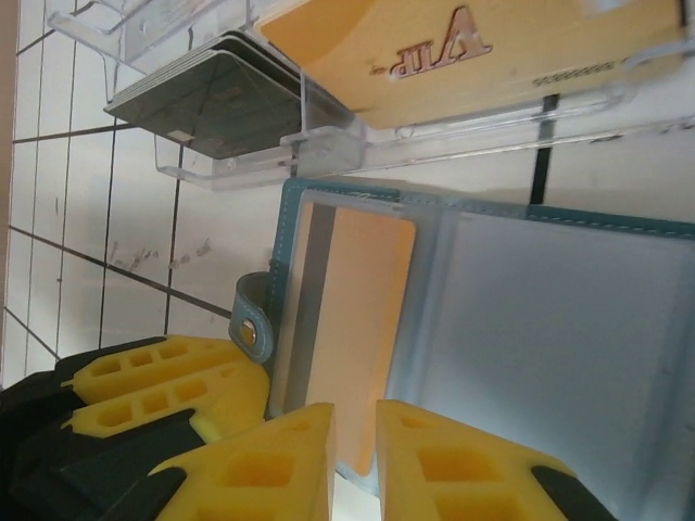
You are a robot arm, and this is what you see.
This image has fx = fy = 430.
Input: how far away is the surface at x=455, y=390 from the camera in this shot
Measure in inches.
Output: around 4.8 inches
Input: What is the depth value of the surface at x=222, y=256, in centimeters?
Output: around 21.7 centimeters
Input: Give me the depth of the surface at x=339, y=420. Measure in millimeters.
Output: around 152 millimeters
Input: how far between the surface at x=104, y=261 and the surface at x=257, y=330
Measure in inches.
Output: around 8.6 inches
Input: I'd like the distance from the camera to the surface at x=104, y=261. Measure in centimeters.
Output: around 31.7 centimeters
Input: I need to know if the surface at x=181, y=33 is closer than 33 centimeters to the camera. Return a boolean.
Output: true
